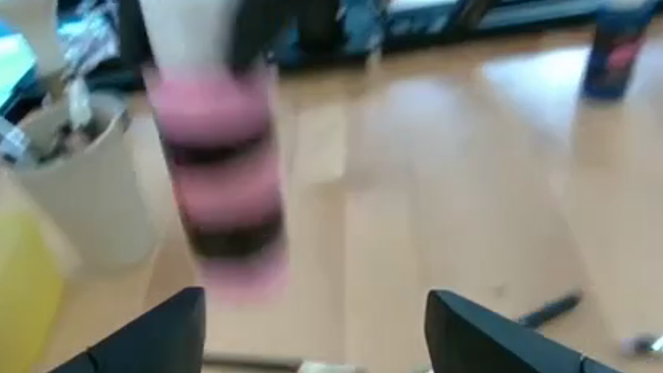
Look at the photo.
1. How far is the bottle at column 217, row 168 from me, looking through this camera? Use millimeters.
133 mm
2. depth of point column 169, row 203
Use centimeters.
42.5 cm
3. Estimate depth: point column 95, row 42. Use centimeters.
63.1 cm
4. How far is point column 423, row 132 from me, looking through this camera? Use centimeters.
45.0 cm
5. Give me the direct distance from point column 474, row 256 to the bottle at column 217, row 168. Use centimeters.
24.4 cm
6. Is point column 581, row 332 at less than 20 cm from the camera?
no
